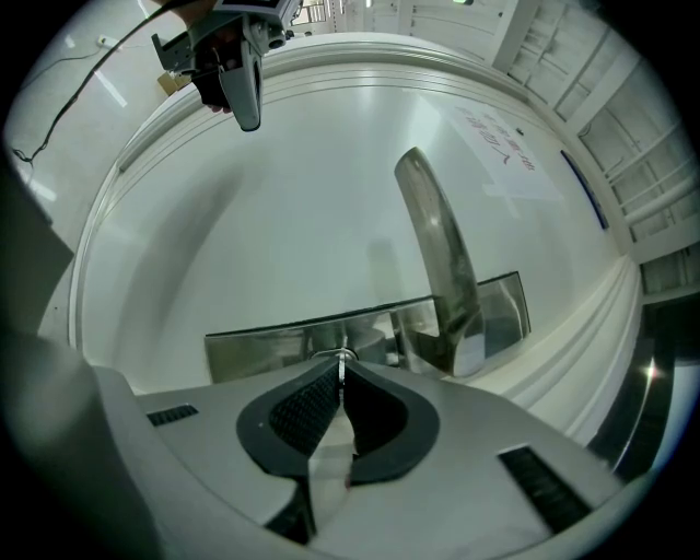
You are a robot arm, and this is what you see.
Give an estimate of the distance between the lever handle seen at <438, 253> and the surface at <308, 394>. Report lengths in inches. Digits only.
3.7
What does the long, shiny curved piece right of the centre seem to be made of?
polished metal
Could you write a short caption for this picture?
A fisheye view of a gripper with black fingertips working at a shiny metal plate on a white surface.
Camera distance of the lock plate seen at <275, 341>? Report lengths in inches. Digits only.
5.1
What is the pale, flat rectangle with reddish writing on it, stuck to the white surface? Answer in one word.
paper
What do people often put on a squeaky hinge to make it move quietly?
oil or another lubricant
